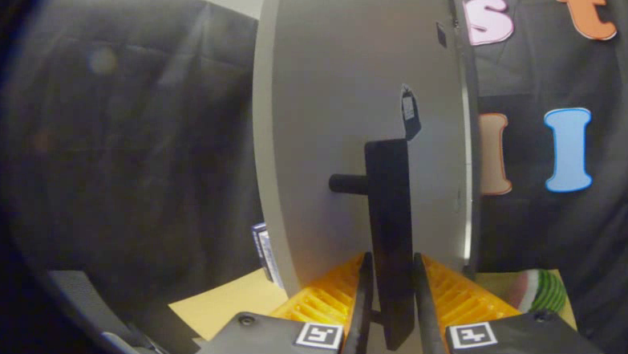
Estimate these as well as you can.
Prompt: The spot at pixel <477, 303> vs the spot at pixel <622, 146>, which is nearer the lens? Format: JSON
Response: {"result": "spot at pixel <477, 303>"}

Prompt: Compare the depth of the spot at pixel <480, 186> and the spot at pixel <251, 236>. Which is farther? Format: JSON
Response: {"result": "spot at pixel <251, 236>"}

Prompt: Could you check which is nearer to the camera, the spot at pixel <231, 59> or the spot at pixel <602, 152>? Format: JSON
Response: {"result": "spot at pixel <602, 152>"}

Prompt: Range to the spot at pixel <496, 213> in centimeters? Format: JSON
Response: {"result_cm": 77.4}

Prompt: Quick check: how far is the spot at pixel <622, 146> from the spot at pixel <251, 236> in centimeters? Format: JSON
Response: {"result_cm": 148.9}

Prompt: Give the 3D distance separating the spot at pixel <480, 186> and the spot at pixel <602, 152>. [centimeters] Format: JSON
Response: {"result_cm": 59.6}

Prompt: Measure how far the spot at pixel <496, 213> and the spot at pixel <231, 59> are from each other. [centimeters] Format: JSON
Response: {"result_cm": 133.5}

